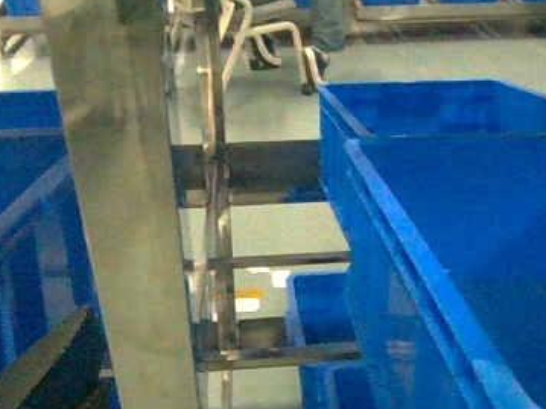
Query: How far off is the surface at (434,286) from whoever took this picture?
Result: around 0.324 meters
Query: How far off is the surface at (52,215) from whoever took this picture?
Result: around 0.482 meters
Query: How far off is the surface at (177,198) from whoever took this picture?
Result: around 0.249 meters
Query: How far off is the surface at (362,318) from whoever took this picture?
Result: around 0.536 meters
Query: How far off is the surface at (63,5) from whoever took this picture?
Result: around 0.206 meters
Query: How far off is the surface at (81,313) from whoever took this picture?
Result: around 0.097 meters
